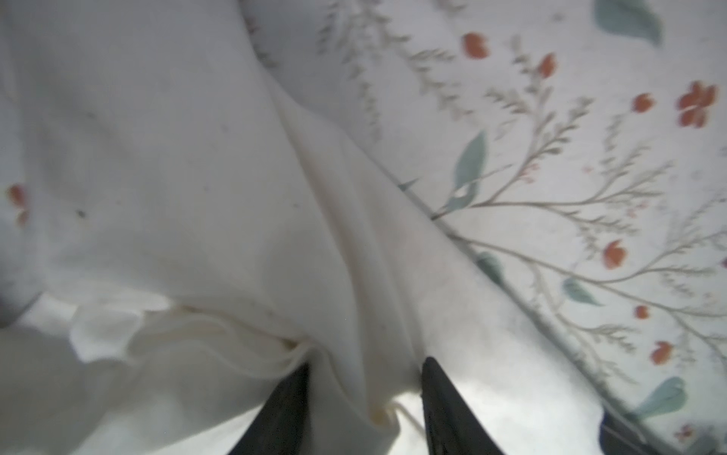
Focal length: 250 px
[request] which is nearer, the spot at pixel column 591, row 314 or the spot at pixel column 431, row 431
[reply] The spot at pixel column 431, row 431.
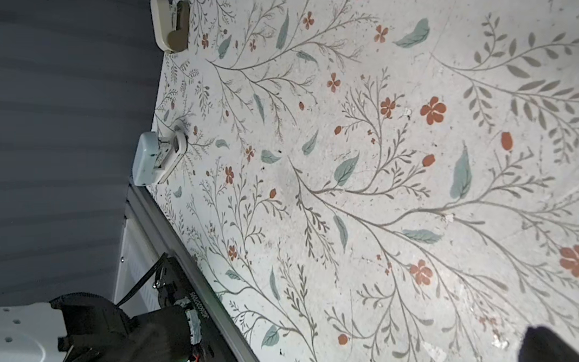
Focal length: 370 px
[request] which is nearer, the spot at pixel column 43, row 307 or the spot at pixel column 544, row 242
[reply] The spot at pixel column 544, row 242.
